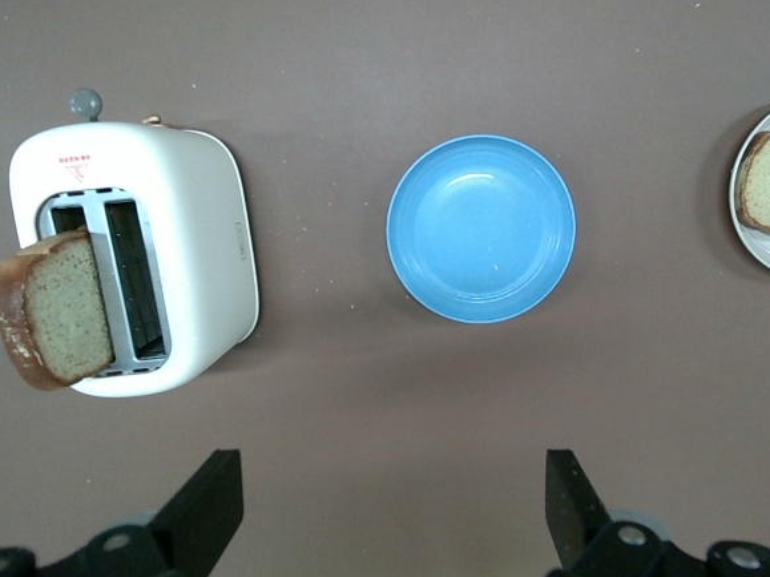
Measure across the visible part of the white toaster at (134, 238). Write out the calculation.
True size ≈ 21.6 cm
Opposite edges: (115, 123), (160, 392)
Apparent size = sqrt((160 - 115)^2 + (392 - 123)^2) = 273 px
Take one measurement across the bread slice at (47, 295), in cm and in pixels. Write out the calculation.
True size ≈ 10.4 cm
Opposite edges: (37, 243), (65, 386)
Apparent size = sqrt((65 - 37)^2 + (386 - 243)^2) = 146 px
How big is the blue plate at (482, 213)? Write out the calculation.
True size ≈ 19.8 cm
Opposite edges: (387, 228), (575, 228)
Apparent size = 575 - 387 = 188 px
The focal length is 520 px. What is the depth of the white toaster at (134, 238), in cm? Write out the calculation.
Depth = focal length * true size / apparent size = 520 * 21.6 / 273 = 41.1 cm
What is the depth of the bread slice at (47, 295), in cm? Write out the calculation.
Depth = focal length * true size / apparent size = 520 * 10.4 / 146 = 37.0 cm
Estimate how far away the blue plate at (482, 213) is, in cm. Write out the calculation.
Depth = focal length * true size / apparent size = 520 * 19.8 / 188 = 54.8 cm
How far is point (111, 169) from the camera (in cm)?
38.8
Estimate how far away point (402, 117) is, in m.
0.543
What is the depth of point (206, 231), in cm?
44.0
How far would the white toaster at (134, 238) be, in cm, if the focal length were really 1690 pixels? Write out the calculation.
Depth = focal length * true size / apparent size = 1690 * 21.6 / 273 = 133.7 cm
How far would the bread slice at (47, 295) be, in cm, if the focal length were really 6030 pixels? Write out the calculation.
Depth = focal length * true size / apparent size = 6030 * 10.4 / 146 = 429.5 cm
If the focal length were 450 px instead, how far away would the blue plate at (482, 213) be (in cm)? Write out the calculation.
Depth = focal length * true size / apparent size = 450 * 19.8 / 188 = 47.4 cm
